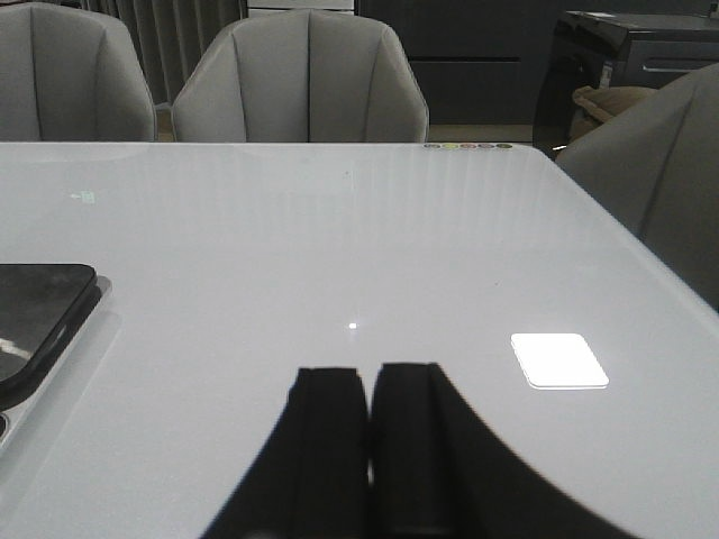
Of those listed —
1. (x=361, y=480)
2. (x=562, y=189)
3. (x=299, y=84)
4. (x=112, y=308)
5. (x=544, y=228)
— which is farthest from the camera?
(x=299, y=84)

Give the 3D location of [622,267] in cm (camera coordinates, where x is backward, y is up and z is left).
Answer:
(-54.6, -1.1, -26.1)

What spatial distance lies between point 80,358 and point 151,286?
0.342 ft

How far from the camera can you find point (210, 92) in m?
1.057

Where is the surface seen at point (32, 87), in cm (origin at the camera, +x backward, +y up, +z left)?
(-109.7, 33.3, 63.7)

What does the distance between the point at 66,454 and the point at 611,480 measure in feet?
1.038

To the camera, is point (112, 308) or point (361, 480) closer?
point (361, 480)

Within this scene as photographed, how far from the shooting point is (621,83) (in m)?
1.660

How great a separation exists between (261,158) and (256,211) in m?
0.186

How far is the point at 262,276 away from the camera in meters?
0.511

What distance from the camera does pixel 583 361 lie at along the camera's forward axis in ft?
1.367

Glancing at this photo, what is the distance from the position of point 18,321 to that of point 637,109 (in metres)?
0.761

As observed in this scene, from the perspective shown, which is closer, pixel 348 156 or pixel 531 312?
pixel 531 312

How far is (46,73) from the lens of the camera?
3.559 ft

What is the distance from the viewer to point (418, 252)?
56.1 centimetres

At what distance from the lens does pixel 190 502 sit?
30.1 cm

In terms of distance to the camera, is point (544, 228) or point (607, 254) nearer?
point (607, 254)

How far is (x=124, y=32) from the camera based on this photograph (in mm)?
1070

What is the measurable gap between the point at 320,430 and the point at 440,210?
57.9 cm

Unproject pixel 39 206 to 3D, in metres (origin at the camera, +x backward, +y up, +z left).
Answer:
(-0.636, 0.057, 0.360)

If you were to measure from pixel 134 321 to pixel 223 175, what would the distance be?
33.3 centimetres

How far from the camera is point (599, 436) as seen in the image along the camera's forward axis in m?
0.351

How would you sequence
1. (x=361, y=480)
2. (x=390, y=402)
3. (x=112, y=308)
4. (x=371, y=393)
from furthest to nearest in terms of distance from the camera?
1. (x=112, y=308)
2. (x=371, y=393)
3. (x=390, y=402)
4. (x=361, y=480)
